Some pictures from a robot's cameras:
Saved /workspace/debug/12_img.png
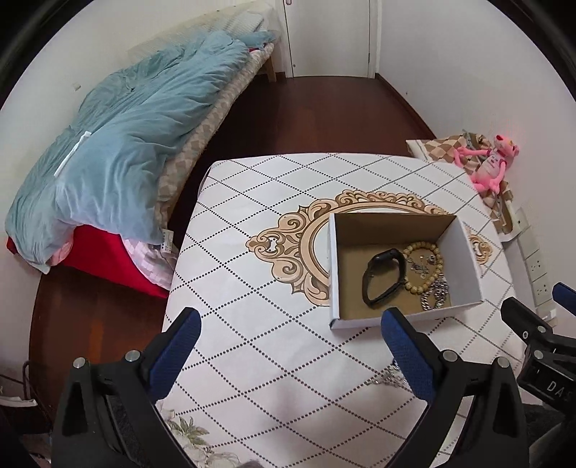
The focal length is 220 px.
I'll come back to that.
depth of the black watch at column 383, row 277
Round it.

0.27 metres

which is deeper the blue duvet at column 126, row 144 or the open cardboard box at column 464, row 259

The blue duvet

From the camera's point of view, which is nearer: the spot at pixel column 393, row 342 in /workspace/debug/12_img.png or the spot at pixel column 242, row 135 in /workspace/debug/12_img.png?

The spot at pixel column 393, row 342 in /workspace/debug/12_img.png

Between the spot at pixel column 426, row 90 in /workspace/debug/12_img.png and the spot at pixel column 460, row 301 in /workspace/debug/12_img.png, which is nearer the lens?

The spot at pixel column 460, row 301 in /workspace/debug/12_img.png

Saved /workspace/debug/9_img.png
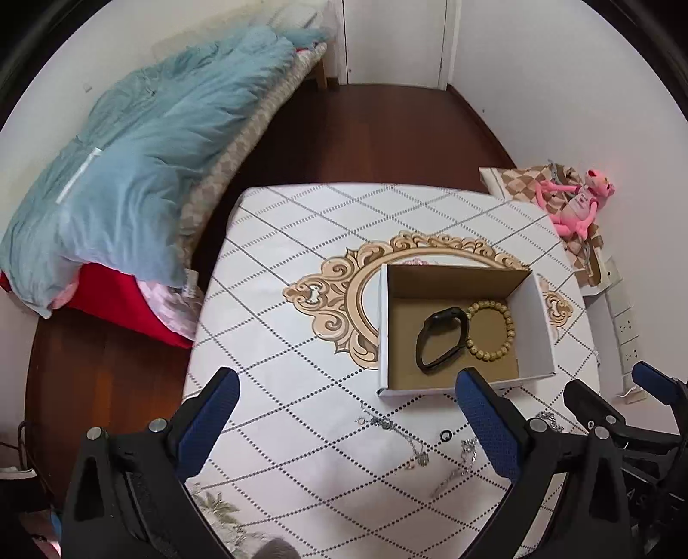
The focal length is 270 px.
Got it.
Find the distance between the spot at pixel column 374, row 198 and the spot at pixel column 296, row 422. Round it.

0.33 metres

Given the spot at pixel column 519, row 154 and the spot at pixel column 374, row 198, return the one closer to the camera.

The spot at pixel column 374, row 198

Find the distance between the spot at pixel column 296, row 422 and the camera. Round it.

0.25 metres

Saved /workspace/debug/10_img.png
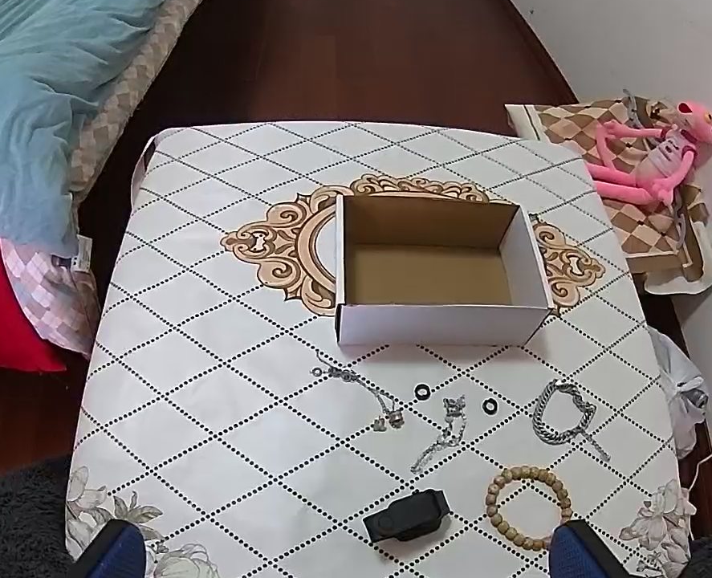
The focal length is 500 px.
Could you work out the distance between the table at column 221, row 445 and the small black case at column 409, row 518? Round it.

0.17 metres

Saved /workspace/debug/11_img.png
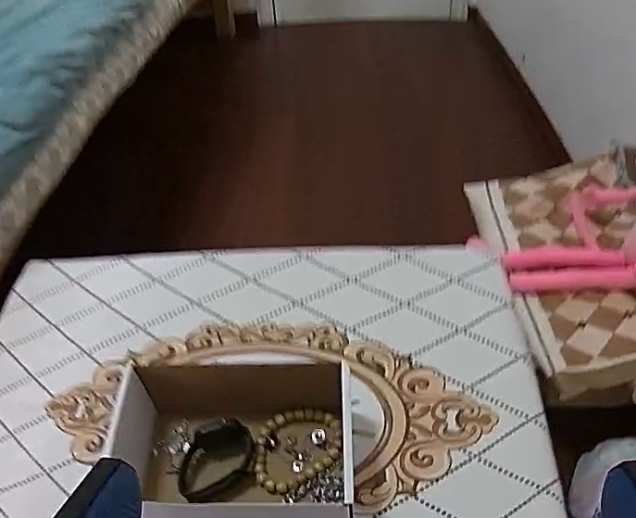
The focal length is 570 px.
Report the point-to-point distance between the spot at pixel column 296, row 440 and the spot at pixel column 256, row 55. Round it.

2.01 metres

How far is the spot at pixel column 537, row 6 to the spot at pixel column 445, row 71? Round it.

0.50 metres

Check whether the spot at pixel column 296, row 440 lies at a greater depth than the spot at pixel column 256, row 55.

No

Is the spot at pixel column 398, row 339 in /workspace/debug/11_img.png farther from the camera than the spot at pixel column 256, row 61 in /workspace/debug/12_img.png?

No

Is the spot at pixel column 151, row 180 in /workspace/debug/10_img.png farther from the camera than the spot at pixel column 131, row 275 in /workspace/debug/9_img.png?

Yes

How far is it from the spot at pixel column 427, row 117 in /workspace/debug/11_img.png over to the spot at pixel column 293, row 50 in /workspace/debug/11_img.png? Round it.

0.75 metres

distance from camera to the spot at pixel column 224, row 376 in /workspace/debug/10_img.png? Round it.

0.42 metres

